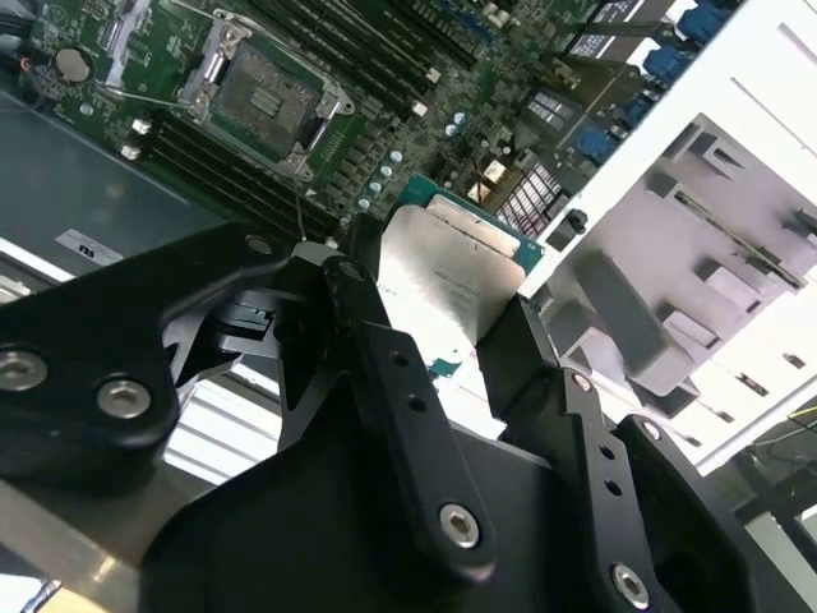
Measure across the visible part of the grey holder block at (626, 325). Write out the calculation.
Actual span ≈ 2.9 cm
Opposite edges: (612, 338), (648, 308)
Span in pixels = √((648 − 612)² + (338 − 308)²) = 47 px
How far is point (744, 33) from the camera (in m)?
0.18
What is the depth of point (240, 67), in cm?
32.6
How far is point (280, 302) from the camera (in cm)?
10.6
